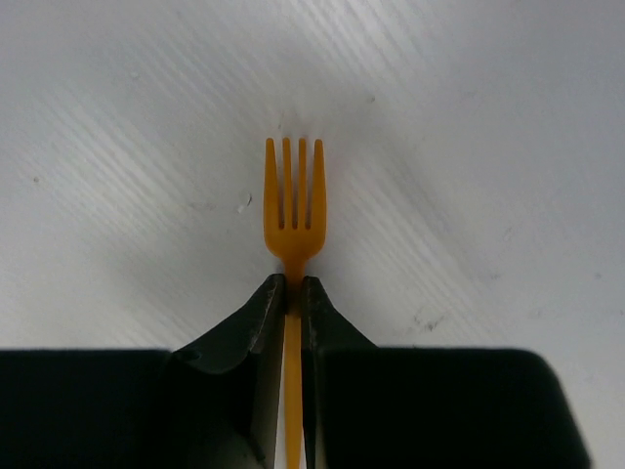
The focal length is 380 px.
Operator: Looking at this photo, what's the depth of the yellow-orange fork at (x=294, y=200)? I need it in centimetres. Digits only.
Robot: 13.5
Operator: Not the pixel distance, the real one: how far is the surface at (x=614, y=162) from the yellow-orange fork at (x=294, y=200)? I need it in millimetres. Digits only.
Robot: 119
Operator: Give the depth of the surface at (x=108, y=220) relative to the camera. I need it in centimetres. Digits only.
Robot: 13.6
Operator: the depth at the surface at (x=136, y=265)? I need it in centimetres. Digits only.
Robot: 14.4
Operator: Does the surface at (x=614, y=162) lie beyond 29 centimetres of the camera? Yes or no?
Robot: No
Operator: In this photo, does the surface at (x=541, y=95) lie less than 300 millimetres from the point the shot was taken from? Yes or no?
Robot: Yes
